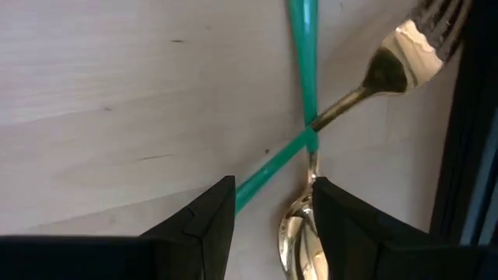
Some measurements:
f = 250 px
(1) how much to nudge the hand left or right for the slim green handle located at (251, 186)
Give it in cm. Round it.
Solution: left 1 cm
(2) Vertically, in the gripper's view, how far is the slim green handle located at (251, 186) from the jaws' center line in cm? Round it.
Solution: down 1 cm
